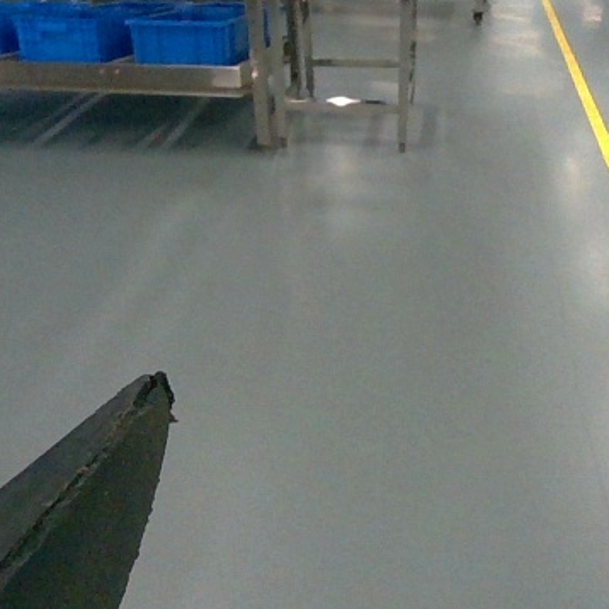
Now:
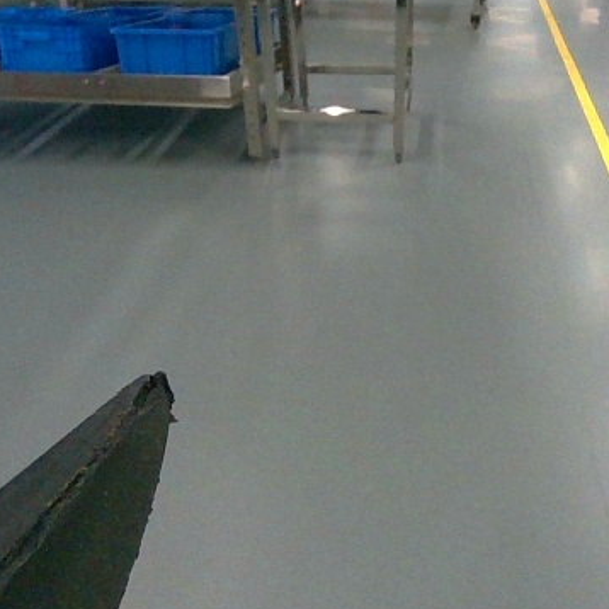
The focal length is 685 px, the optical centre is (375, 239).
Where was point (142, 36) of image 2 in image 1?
[155, 28]
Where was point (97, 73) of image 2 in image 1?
[112, 64]
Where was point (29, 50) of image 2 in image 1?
[47, 41]
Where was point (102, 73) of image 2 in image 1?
[117, 64]
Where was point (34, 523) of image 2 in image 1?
on the gripper
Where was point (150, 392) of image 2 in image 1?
on the gripper
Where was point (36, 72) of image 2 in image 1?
[53, 62]
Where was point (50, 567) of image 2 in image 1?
on the gripper
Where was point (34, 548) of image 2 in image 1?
on the gripper
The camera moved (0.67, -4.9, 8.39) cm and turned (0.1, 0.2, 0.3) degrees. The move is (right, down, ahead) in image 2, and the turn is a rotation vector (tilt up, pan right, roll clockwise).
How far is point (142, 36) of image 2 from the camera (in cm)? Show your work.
Match in image 1: (155, 28)
Lens distortion: small
Without the rotation = (155, 28) rotated by (-0.1, -0.2, -0.3) degrees = (151, 30)
Parallax in x = 151 - 142 = 9 px, too small to triangulate
Estimated depth ~ 224.1 cm
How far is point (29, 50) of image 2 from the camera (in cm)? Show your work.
Match in image 1: (47, 41)
Lens distortion: small
Without the rotation = (47, 41) rotated by (-0.1, -0.2, -0.3) degrees = (43, 44)
Parallax in x = 43 - 29 = 14 px
Pixels from centre = 43 - 375 = -332 px
Depth = (focal length * move right - pixels from centre * move ahead) / parallax = (685 * 0.67 - (-332) * 8.39) / 14 = (458.95 - (-2785.48)) / 14 = 3244.43 / 14 = 231.7 cm
